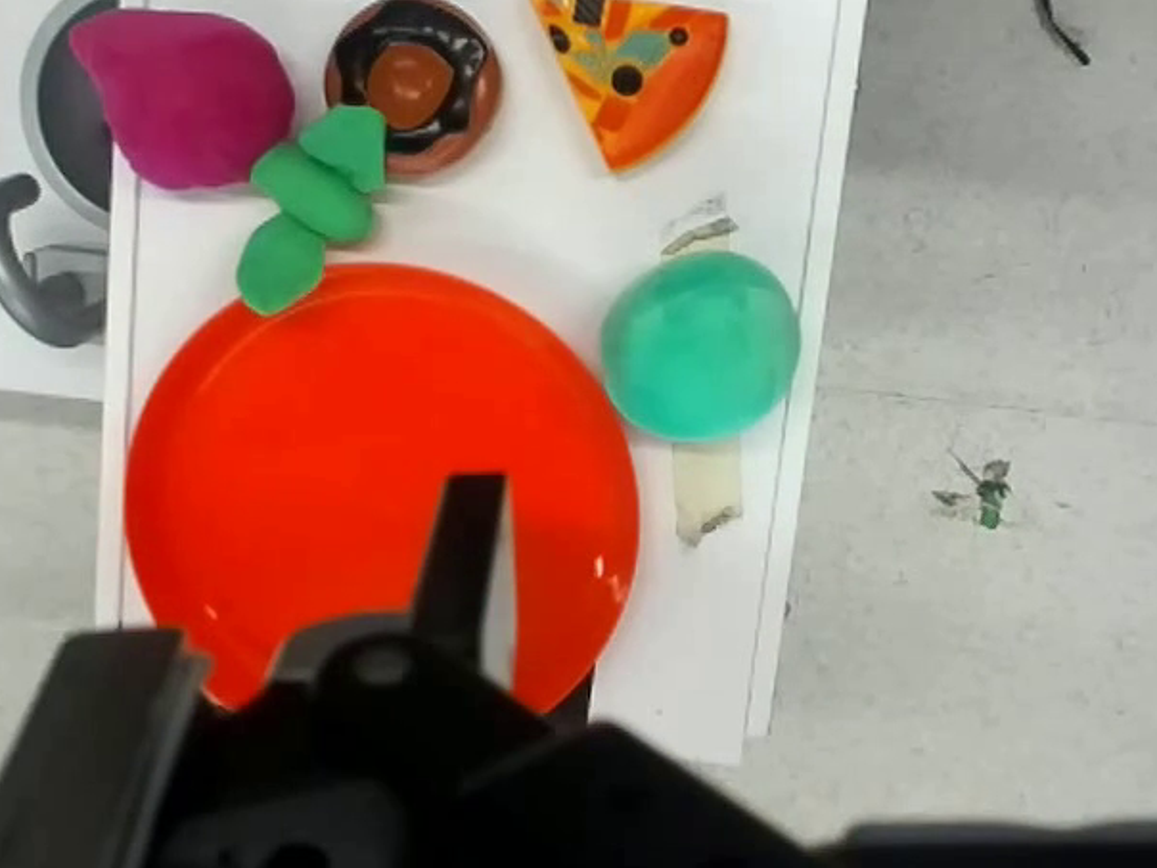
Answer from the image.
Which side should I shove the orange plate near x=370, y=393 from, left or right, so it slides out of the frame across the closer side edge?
right
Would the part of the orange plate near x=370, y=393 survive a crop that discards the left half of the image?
no
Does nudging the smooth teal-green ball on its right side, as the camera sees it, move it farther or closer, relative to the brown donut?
closer
